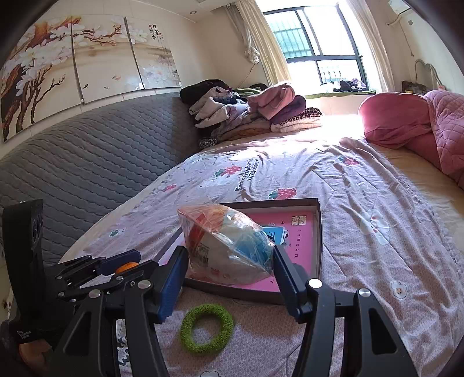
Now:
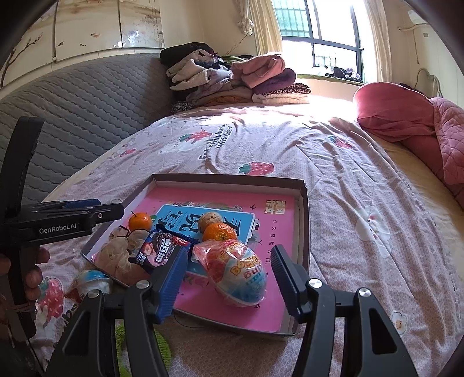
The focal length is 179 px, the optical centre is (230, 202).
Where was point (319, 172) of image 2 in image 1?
[331, 190]
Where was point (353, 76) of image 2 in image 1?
[359, 86]
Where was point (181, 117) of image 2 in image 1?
[210, 153]
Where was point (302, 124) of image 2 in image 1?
[316, 150]
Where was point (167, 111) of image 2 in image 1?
[195, 147]
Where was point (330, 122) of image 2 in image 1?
[340, 142]
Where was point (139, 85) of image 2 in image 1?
[166, 124]
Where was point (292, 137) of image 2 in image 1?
[308, 163]
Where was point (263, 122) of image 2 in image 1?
[284, 153]
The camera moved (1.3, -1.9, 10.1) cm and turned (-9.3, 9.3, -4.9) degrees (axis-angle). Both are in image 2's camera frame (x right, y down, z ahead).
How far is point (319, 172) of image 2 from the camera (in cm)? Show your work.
In image 1: (331, 190)
Lens distortion: too large to triangulate
Depth by eye ≈ 32.4 cm
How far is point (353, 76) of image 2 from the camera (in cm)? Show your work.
In image 1: (359, 86)
Lens distortion: too large to triangulate
Depth by eye ≈ 173.6 cm
